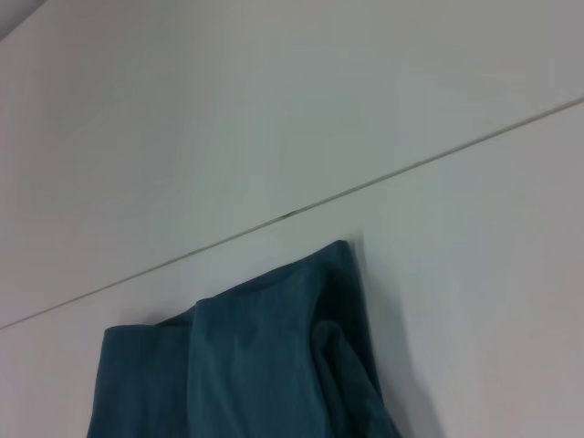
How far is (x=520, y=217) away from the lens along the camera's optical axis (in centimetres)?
33.7

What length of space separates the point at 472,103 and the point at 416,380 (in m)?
0.192

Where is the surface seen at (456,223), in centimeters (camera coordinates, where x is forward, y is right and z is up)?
(36.1, 10.4, -0.1)

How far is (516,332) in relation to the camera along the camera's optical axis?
31.5 cm

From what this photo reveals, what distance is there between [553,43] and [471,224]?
0.433 feet

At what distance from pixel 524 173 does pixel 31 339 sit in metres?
0.539

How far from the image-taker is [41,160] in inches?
30.15

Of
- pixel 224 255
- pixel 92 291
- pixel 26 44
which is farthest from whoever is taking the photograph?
pixel 26 44

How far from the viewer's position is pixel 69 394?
21.31 inches

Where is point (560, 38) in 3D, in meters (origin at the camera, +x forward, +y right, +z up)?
(0.363, 0.171, 0.119)

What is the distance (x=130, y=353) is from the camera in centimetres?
47.5

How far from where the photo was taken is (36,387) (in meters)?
0.580

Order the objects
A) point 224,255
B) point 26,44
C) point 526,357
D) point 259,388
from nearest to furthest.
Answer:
point 526,357
point 259,388
point 224,255
point 26,44

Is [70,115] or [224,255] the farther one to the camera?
[70,115]

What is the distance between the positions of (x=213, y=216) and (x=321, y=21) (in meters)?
0.206

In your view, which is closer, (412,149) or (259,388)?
(259,388)

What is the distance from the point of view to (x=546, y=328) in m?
0.307

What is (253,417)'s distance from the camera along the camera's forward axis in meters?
0.351

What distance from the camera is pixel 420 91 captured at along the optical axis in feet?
1.367

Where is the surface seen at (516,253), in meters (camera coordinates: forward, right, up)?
(0.331, 0.130, -0.019)

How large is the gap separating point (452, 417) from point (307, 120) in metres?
0.267

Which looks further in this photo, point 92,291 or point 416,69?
point 92,291

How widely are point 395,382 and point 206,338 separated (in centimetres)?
13.9
